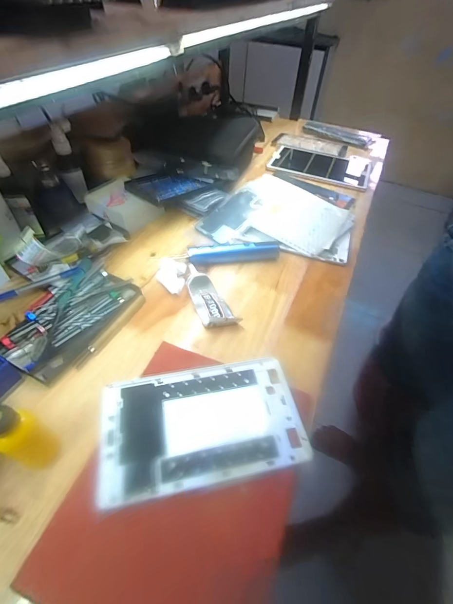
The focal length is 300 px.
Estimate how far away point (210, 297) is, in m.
0.43
